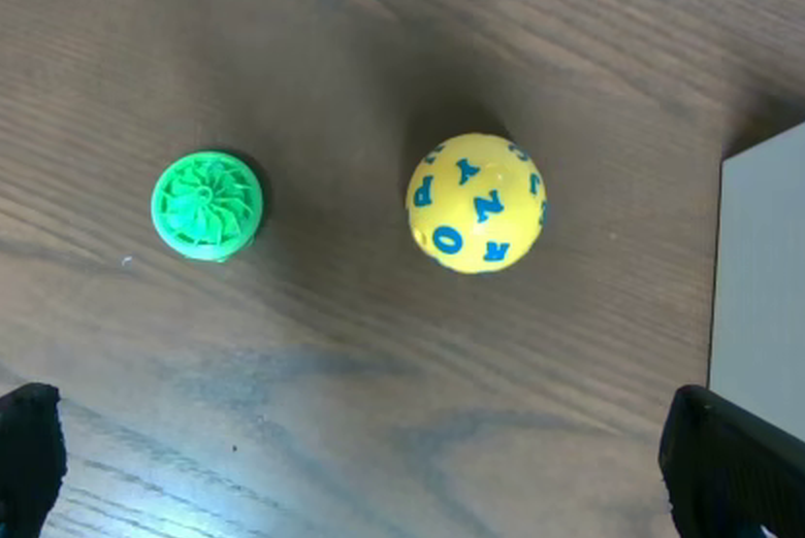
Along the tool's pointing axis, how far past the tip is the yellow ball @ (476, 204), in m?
0.17
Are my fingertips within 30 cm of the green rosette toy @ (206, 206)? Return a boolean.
True
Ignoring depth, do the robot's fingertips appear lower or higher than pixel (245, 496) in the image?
Higher
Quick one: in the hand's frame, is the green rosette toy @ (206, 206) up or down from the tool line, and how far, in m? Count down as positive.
+0.06
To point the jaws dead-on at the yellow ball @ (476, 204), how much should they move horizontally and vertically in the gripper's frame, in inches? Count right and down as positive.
(+2, +2)
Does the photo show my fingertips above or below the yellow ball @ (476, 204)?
Below
